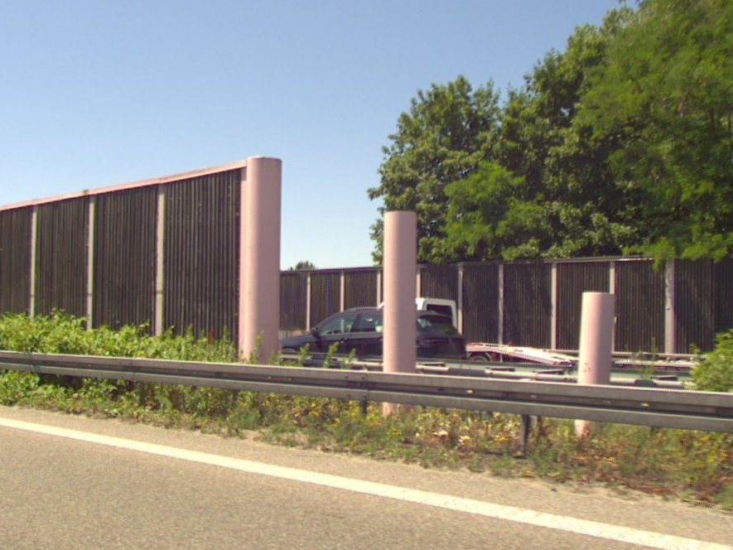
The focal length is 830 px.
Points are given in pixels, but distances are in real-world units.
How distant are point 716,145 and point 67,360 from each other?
78.2 ft

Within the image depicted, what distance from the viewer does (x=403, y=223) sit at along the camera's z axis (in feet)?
33.1

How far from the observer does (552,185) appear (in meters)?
30.6

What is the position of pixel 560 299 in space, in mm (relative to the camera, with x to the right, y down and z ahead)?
(6778, 840, 29327)

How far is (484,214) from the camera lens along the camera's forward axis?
3123cm

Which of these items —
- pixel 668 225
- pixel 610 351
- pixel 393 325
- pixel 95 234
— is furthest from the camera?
pixel 668 225

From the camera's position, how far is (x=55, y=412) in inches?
435

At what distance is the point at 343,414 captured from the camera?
9.91m

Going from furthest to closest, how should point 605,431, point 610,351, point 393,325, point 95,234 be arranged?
point 95,234 > point 393,325 > point 610,351 > point 605,431

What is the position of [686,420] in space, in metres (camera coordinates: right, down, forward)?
(2.49, 1.11, 6.55)

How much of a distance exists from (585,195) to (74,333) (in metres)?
22.1

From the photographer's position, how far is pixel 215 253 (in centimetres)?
1235

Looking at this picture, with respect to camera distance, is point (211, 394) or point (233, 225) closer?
point (211, 394)

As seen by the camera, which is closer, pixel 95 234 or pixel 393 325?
pixel 393 325

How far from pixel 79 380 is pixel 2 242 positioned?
5.45 meters

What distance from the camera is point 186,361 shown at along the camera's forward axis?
1024 cm

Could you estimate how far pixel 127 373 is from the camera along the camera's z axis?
10949 millimetres

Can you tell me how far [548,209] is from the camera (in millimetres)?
31012

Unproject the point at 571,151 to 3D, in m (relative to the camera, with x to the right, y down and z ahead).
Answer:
(7.25, -4.26, 29.83)

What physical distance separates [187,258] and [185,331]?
194 centimetres

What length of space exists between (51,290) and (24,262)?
1.14m

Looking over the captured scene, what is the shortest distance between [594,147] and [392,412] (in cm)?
2334

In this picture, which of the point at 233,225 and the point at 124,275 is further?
the point at 124,275
